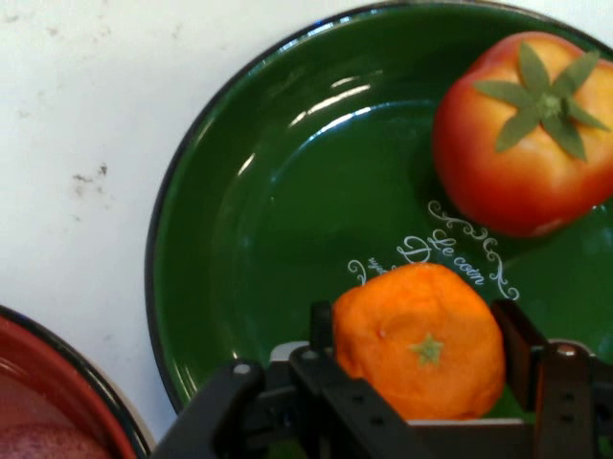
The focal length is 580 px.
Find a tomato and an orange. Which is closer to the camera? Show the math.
Tomato: at (529, 188), depth ≈ 20.1 cm
Orange: at (416, 334), depth ≈ 16.4 cm
Compare the depths: 16.4 < 20.1
Closer to the camera: orange
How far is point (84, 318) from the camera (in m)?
0.26
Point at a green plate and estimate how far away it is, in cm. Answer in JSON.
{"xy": [301, 190], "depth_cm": 26.4}
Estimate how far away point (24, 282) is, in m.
0.27
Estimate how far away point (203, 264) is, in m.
0.25
